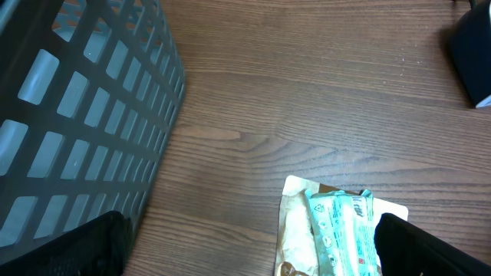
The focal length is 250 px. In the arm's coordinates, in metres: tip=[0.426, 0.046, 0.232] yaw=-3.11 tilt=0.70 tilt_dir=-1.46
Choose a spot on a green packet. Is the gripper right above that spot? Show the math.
Green packet: at (341, 211)
Spot straight below the gripper: (256, 208)
Offset right in the image ≈ 0.098 m
Offset up in the image ≈ -0.001 m
Image right, in the arm's axes = (cos(yaw), sin(yaw)) = (cos(-3.11), sin(-3.11)) = (-1.000, -0.032)
Image up, in the arm's axes = (-sin(yaw), cos(yaw)) = (0.032, -1.000)
Move = offset right * image right + offset up * image up = 0.098 * (-1.000, -0.032) + (-0.001) * (0.032, -1.000) = (-0.098, -0.002) m
Target = tip + move = (0.426, 0.046) + (-0.098, -0.002) = (0.328, 0.044) m
Length of the move = sqrt((-0.098)^2 + (-0.002)^2) = 0.098 m
Lined up (within 0.02 m)? 0.098 >= 0.02, so no
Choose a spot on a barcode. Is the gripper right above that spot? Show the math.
Barcode: at (358, 202)
Spot straight below the gripper: (256, 208)
Offset right in the image ≈ 0.119 m
Offset up in the image ≈ 0.009 m
Image right, in the arm's axes = (cos(yaw), sin(yaw)) = (cos(-3.11), sin(-3.11)) = (-1.000, -0.032)
Image up, in the arm's axes = (-sin(yaw), cos(yaw)) = (0.032, -1.000)
Move = offset right * image right + offset up * image up = 0.119 * (-1.000, -0.032) + 0.009 * (0.032, -1.000) = (-0.119, -0.013) m
Target = tip + move = (0.426, 0.046) + (-0.119, -0.013) = (0.307, 0.033) m
Length of the move = sqrt((-0.119)^2 + (-0.013)^2) = 0.120 m
Lined up (within 0.02 m)? 0.120 >= 0.02, so no
